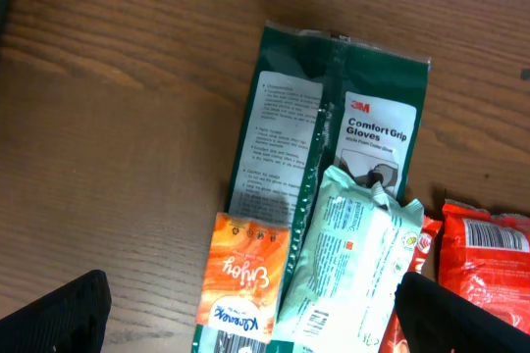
**If horizontal pixel positions are counted from the image's right edge, is the pale green wipes packet @ (364, 229)'s value smaller or larger than the gripper's?**
Smaller.

**In a top-bottom mirrored copy of this photo, which side shows the pale green wipes packet @ (364, 229), right or left?**
Right.

